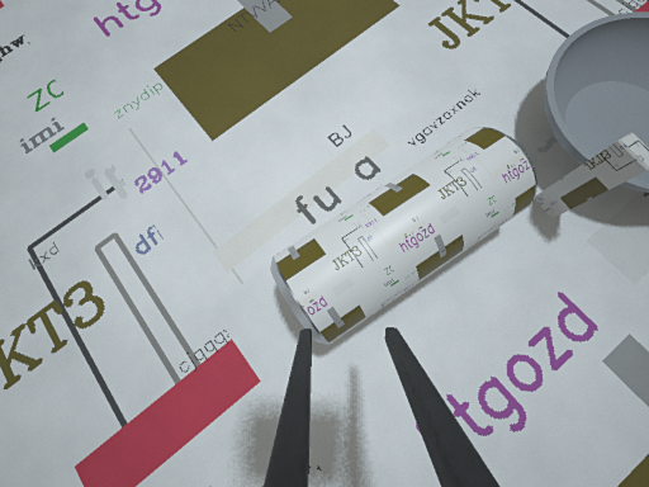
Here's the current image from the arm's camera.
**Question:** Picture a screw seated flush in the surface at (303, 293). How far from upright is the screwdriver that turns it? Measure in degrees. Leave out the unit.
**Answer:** 5

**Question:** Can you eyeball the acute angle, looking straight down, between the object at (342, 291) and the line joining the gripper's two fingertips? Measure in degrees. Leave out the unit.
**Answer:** 32

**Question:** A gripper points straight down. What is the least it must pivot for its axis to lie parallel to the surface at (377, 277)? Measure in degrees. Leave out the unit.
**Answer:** 58

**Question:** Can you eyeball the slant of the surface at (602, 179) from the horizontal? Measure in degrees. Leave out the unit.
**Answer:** 90

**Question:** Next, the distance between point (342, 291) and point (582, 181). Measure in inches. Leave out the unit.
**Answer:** 5.3

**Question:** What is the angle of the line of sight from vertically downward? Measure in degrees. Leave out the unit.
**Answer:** 15

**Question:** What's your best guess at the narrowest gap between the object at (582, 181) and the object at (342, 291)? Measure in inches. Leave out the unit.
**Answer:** 0.9

